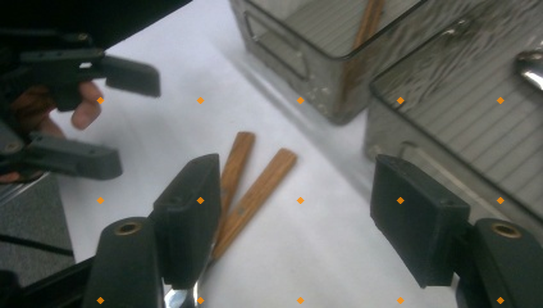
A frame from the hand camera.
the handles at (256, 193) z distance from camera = 0.212 m.
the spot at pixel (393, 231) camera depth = 0.086 m.
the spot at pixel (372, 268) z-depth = 0.182 m.
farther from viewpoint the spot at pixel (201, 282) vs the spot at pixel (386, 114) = The spot at pixel (201, 282).
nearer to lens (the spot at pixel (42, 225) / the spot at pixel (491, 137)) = The spot at pixel (491, 137).
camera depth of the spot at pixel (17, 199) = 1.078 m.
